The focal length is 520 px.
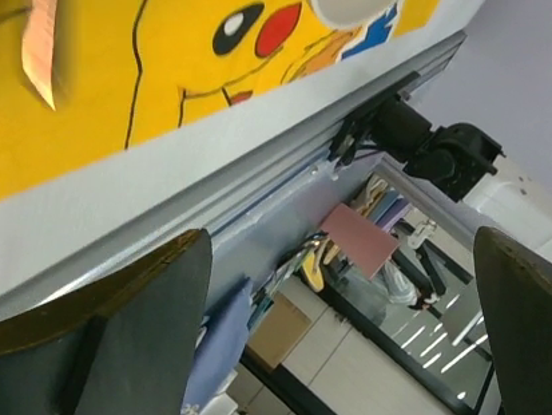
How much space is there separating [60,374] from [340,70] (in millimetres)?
362

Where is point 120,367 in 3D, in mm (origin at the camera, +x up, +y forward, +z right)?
(-27, 96, -27)

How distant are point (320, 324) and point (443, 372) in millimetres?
932

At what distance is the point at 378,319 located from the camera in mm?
3769

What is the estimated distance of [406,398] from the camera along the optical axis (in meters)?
3.612

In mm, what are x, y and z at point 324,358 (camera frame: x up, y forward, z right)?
(-1044, 3698, 342)

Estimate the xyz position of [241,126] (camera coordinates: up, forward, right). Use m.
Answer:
(0.051, 0.330, -0.021)

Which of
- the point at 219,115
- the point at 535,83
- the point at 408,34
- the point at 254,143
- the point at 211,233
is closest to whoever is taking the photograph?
the point at 219,115

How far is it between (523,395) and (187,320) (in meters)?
0.078

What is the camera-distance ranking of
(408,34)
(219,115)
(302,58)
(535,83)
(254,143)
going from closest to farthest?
(219,115)
(302,58)
(254,143)
(408,34)
(535,83)

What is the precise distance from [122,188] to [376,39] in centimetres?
24.7

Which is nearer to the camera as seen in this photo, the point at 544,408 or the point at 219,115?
the point at 544,408

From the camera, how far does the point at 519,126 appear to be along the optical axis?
837 mm

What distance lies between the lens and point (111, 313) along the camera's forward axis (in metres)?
0.092

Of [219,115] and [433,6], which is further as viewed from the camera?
[433,6]

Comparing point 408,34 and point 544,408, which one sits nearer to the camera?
point 544,408

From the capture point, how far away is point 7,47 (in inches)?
5.73

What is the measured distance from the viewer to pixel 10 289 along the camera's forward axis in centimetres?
25.3

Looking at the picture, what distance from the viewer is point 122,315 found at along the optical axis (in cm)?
9.5

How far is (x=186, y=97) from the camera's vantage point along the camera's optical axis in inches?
9.60

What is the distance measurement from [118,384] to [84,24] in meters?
0.112

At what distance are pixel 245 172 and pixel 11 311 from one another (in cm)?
18.7

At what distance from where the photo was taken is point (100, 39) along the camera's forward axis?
171mm
